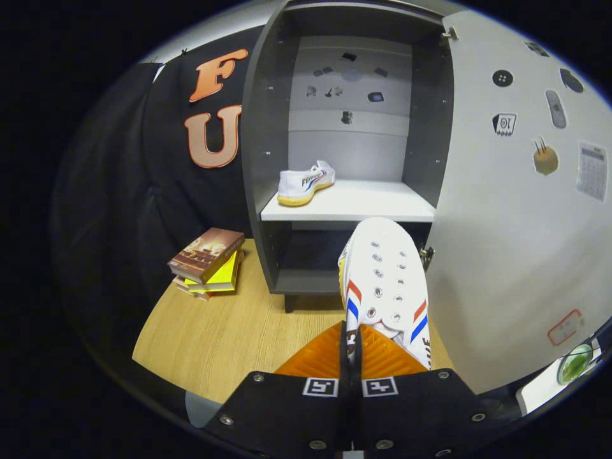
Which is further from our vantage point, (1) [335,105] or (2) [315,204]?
(1) [335,105]

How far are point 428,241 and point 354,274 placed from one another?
30.4 centimetres

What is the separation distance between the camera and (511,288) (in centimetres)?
15.1

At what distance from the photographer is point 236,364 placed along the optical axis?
1.177 ft

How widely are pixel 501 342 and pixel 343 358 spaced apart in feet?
0.88

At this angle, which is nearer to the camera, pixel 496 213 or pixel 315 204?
pixel 496 213

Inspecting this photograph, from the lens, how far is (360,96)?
1.479 feet

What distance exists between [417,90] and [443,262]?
504 millimetres

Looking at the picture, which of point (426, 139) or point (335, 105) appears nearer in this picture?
point (426, 139)

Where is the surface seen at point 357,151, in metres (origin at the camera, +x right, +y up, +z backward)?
(0.134, 0.251, -0.531)

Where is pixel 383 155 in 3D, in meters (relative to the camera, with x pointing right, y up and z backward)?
(0.207, 0.242, -0.526)

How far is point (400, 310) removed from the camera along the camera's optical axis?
0.427 ft

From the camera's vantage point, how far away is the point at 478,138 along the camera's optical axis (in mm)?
194

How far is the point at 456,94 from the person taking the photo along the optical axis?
0.21m

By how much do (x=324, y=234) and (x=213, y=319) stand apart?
435mm

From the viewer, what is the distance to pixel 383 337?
4.12 inches

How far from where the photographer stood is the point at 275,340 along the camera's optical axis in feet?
1.38
